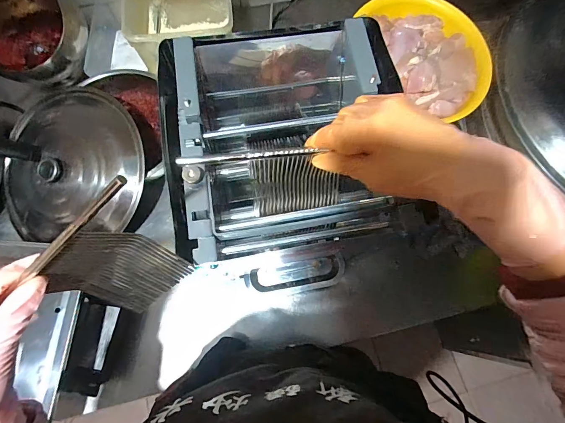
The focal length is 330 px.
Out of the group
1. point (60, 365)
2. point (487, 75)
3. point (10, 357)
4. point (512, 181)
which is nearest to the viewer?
point (512, 181)

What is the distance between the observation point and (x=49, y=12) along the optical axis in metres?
0.67

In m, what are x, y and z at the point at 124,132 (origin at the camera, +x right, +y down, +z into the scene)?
(-0.271, -0.135, 0.558)

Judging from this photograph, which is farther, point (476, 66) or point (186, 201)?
point (476, 66)

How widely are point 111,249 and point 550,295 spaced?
334 mm

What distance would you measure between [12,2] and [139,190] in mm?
475

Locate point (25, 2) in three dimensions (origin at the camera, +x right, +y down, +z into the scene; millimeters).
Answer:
(-516, -419, 640)

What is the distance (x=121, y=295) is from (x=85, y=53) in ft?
1.88

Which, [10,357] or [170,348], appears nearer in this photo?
[10,357]

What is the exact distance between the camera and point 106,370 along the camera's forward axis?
53.3 centimetres

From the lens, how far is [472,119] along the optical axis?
2.541 feet

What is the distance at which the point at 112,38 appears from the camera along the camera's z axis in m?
0.74

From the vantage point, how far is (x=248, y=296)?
608 mm

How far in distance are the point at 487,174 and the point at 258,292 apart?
0.46 metres

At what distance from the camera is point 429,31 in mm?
692

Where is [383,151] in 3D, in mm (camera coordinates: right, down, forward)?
(73, -43, 236)

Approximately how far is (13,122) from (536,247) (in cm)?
85.4

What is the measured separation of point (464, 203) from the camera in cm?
23.6

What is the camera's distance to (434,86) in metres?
0.60

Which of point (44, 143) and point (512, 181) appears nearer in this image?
point (512, 181)

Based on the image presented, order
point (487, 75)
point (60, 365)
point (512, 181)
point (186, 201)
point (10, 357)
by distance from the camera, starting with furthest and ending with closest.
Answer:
1. point (487, 75)
2. point (60, 365)
3. point (186, 201)
4. point (10, 357)
5. point (512, 181)

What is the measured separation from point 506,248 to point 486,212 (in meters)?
0.04

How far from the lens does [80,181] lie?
0.56 meters
